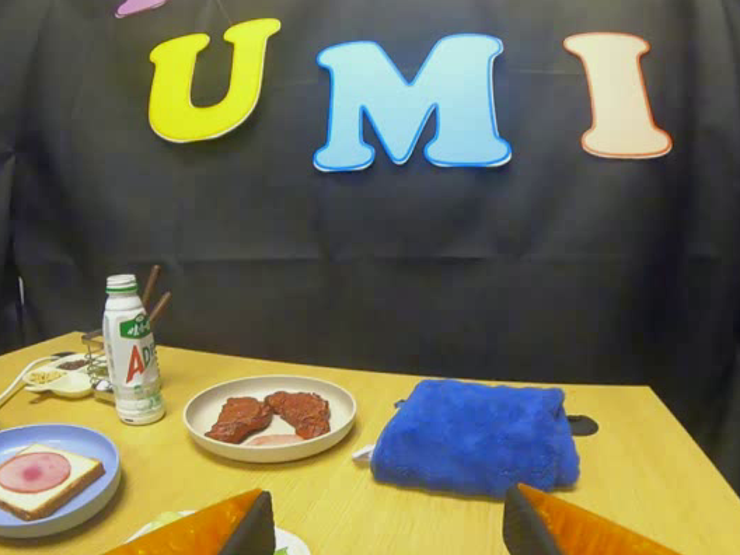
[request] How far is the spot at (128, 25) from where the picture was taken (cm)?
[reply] about 64.7 cm
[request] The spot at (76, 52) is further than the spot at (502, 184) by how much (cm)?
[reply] about 10.0 cm
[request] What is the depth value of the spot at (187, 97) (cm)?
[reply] about 69.2 cm
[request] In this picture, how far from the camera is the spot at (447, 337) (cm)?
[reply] about 64.2 cm
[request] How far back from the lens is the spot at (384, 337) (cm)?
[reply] about 66.6 cm
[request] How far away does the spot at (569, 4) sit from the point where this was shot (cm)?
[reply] about 45.9 cm
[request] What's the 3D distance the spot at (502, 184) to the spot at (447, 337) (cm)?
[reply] about 25.8 cm
